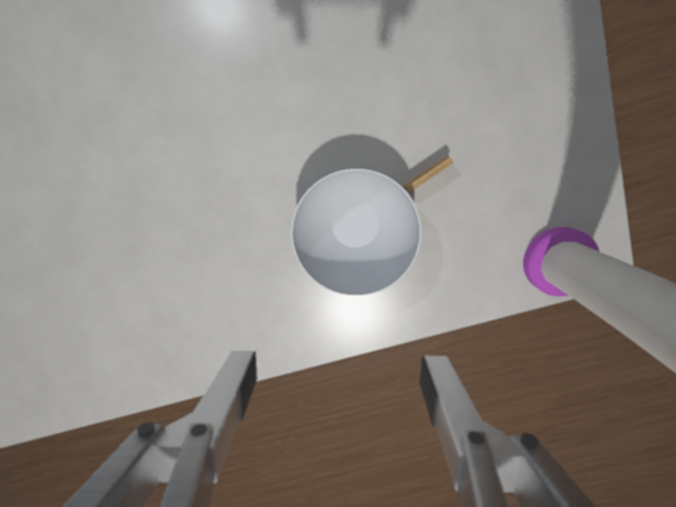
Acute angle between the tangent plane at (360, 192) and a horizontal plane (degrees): 44 degrees
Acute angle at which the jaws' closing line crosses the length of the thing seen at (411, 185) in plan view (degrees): 36 degrees
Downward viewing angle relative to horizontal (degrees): 75 degrees
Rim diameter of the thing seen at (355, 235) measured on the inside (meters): 0.14 m
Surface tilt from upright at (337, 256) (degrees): 44 degrees
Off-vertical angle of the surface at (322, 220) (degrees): 46 degrees
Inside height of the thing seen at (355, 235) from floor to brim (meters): 0.07 m
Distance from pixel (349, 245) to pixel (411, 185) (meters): 0.11 m
